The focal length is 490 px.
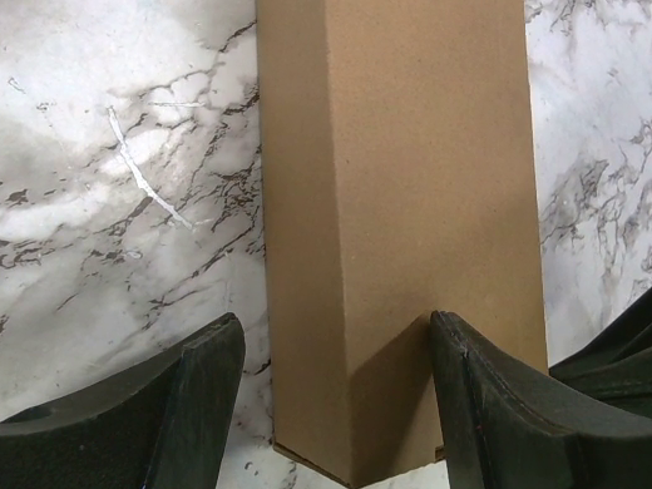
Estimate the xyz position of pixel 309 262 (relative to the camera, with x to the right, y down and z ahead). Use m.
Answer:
(-0.005, 0.006, 0.148)

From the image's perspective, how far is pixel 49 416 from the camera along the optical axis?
2.94 inches

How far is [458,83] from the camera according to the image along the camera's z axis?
6.33 inches

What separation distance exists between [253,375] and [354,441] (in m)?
0.05

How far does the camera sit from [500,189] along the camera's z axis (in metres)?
0.17

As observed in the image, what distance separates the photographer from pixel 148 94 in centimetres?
16.2

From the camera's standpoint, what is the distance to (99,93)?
0.15 metres

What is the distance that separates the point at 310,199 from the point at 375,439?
0.232ft

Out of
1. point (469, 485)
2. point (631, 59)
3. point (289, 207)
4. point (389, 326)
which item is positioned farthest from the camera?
point (631, 59)

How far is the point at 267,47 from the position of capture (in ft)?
0.57

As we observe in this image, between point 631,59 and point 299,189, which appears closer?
point 299,189

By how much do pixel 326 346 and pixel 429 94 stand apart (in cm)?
8.4

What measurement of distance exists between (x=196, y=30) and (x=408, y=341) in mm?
125

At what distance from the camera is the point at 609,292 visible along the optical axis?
11.99 inches

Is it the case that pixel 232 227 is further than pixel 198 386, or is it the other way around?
pixel 232 227

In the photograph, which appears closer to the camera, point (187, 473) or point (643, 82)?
point (187, 473)

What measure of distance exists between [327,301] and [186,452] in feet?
0.18

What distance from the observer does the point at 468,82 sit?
16.3 centimetres

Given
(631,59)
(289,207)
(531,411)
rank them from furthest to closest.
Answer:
(631,59), (289,207), (531,411)

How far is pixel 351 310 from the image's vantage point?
5.25 inches

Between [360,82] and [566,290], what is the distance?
0.20 m

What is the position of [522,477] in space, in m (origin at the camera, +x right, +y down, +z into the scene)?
(0.028, 0.033, 0.066)

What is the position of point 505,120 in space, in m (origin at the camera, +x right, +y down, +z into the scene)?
(0.064, -0.044, 0.172)
